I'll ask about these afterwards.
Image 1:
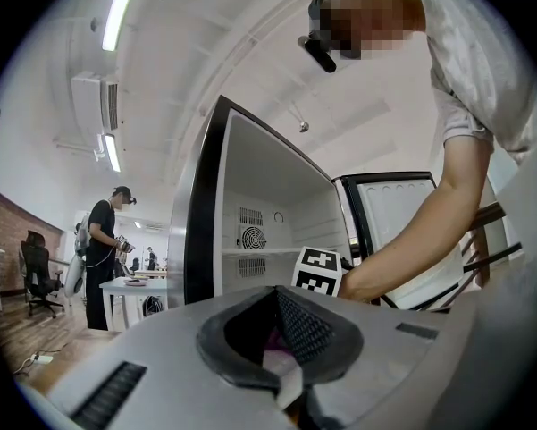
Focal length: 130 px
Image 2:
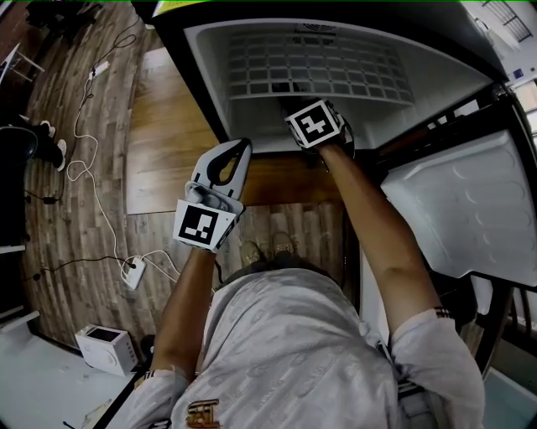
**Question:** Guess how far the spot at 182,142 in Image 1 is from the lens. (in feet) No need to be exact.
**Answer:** 8 ft

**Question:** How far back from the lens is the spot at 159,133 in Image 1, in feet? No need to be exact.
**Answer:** 7 ft

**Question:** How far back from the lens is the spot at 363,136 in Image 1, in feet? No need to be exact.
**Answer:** 9 ft

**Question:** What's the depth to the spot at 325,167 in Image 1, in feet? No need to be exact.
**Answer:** 12 ft

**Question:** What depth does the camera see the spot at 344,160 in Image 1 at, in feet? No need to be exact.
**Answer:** 11 ft

